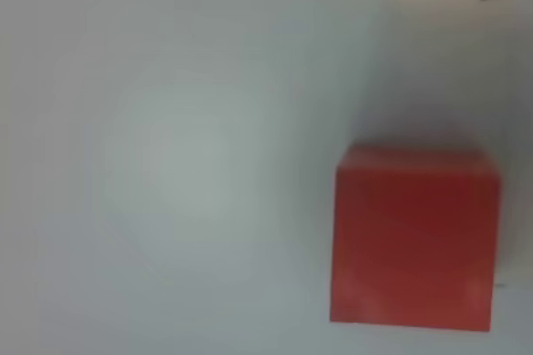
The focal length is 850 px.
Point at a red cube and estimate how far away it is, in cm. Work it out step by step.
Location: (414, 257)
Endpoints: (334, 232), (495, 243)
Size in the image = sqrt((495 - 334)^2 + (243 - 232)^2) = 161 px
Real size ≈ 3.7 cm
Distance = focal length * real size / size in the image = 850 * 3.7 / 161 = 19.5 cm
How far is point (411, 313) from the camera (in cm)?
20.0
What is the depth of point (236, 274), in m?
0.24
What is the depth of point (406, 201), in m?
0.20
